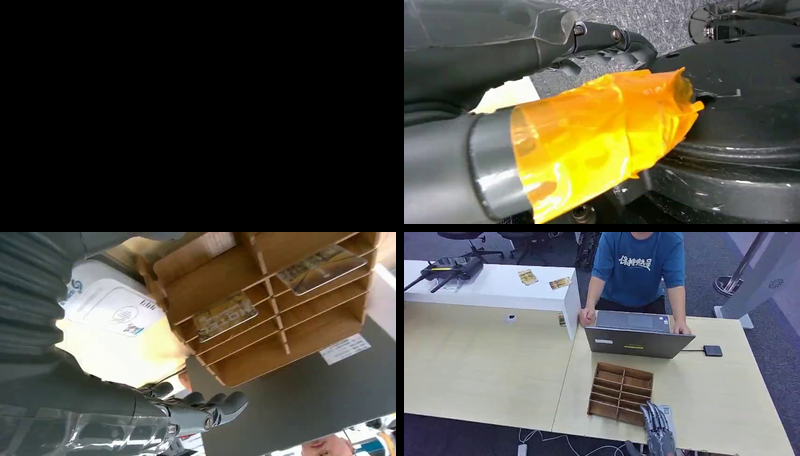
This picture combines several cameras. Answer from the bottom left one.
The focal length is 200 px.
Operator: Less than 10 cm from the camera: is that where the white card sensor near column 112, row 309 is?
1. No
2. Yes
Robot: 1
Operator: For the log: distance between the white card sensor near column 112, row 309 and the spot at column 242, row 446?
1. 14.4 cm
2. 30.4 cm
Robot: 2
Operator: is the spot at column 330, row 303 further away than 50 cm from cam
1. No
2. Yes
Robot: 1
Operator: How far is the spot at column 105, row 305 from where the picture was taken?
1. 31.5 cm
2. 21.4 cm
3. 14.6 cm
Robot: 2
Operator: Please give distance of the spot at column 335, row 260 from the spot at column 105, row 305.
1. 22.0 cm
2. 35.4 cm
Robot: 1
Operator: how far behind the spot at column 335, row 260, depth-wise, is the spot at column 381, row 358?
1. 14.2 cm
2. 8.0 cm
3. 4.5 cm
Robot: 1
